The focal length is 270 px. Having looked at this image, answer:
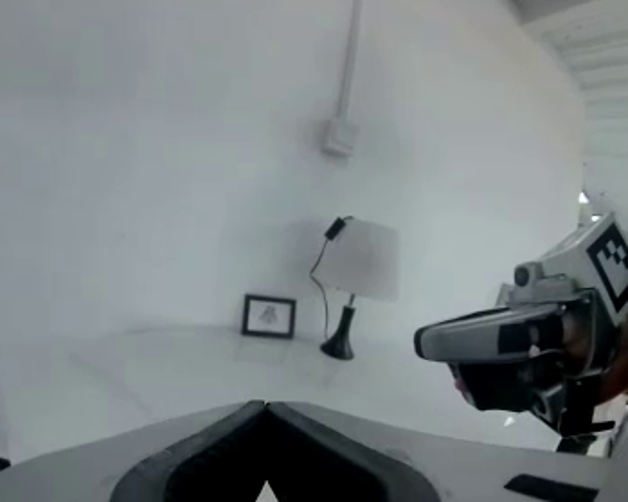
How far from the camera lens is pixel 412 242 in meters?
0.94

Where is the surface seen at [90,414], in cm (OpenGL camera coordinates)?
(-31.8, -24.2, -27.5)

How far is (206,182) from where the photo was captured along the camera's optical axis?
2.120 feet

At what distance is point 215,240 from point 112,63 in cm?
54.0

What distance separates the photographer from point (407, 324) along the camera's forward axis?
3.267 ft

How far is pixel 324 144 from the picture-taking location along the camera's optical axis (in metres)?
0.74

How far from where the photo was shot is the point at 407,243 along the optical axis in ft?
3.07

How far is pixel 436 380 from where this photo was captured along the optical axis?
2.319 ft

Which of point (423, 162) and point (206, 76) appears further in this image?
point (423, 162)

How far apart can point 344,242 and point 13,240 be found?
863 millimetres

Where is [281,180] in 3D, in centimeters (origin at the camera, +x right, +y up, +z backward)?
(-8.4, 19.1, -72.6)

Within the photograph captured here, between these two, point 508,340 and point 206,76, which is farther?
point 206,76

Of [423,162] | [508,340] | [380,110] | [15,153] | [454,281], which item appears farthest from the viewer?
[454,281]

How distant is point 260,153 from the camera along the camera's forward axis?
69.2 cm

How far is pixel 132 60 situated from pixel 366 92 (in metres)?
0.66

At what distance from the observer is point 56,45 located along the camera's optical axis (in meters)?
0.42

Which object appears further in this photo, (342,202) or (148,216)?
(342,202)

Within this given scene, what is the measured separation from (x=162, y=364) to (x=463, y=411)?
69.0 centimetres

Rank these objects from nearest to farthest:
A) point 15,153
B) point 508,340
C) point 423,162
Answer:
1. point 508,340
2. point 15,153
3. point 423,162

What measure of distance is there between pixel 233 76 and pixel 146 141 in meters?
0.28

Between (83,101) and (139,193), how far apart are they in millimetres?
286

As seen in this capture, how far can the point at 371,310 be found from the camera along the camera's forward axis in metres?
0.91

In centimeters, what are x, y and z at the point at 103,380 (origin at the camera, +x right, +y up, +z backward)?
(-35.8, -22.6, -35.4)
